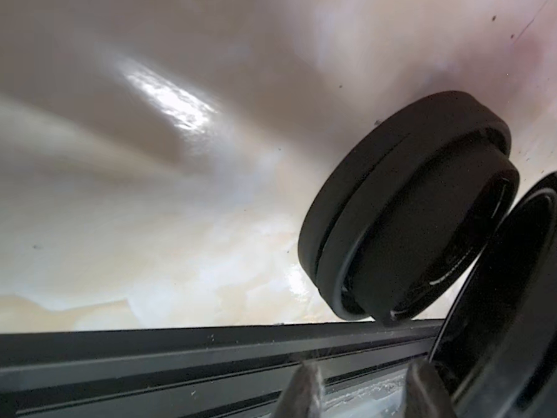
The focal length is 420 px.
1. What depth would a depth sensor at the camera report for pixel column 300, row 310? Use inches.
~7.4 in
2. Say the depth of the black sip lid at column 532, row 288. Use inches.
~3.4 in
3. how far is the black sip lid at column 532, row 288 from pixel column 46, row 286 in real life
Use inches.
~4.1 in
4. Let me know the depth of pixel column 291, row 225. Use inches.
~5.4 in
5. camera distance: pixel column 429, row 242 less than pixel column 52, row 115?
nope
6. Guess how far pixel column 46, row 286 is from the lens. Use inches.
~4.1 in
